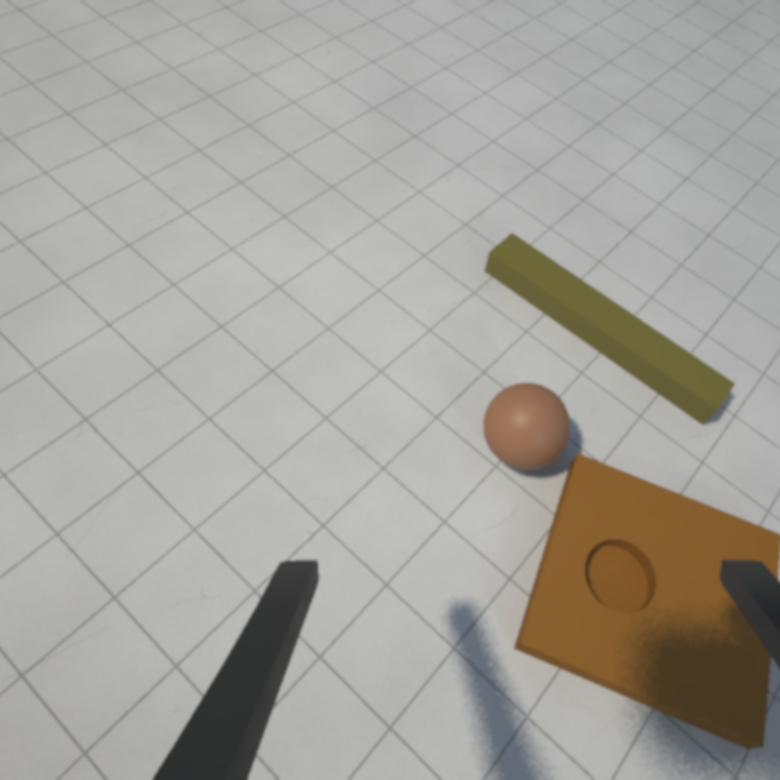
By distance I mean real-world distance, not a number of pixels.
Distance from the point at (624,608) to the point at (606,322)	3.9 in
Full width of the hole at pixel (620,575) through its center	0.8 in
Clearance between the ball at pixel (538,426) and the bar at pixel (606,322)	1.5 in
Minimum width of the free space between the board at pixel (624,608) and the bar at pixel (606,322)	1.4 in
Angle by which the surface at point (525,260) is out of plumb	90°
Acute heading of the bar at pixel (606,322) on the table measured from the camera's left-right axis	42°
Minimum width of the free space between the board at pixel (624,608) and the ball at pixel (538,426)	0.2 in
